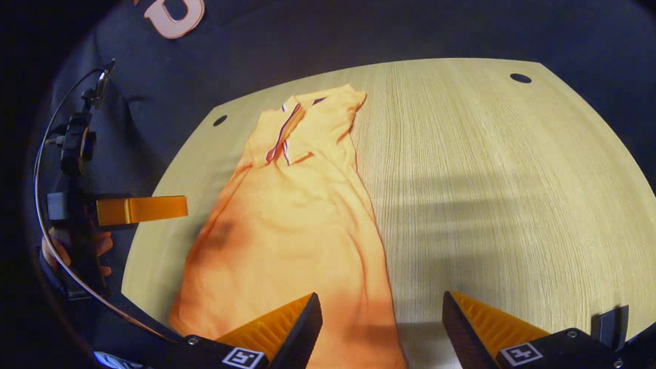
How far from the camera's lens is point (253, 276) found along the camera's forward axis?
25.6 cm

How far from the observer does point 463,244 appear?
0.204 meters

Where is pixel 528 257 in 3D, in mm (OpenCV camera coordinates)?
(196, 81, 164)

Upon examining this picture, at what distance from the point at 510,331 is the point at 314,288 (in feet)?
0.630

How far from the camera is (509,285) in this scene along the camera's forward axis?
158 mm

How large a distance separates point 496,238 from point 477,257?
3.3 cm

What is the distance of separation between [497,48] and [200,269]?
829 millimetres

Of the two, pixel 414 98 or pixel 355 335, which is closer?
pixel 355 335

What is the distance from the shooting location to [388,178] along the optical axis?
0.293m

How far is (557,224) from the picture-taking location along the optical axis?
166 millimetres

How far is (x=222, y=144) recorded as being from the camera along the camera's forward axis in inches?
20.61

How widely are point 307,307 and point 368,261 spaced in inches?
4.52

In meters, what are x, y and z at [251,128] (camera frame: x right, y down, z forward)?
(-0.181, -0.146, 0.522)

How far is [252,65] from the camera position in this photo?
0.620 m

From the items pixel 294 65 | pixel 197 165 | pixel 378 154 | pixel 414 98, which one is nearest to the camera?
pixel 378 154

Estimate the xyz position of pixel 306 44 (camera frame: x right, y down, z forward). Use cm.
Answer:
(-8.0, -42.5, 53.9)

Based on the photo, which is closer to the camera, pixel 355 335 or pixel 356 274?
pixel 355 335

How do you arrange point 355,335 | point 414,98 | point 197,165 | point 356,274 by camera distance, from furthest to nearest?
point 197,165
point 414,98
point 356,274
point 355,335

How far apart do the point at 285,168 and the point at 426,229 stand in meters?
0.226

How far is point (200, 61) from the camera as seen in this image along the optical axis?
1.952 ft

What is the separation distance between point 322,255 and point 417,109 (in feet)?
1.011

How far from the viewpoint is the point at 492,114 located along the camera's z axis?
0.308m

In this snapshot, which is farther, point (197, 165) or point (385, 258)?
point (197, 165)
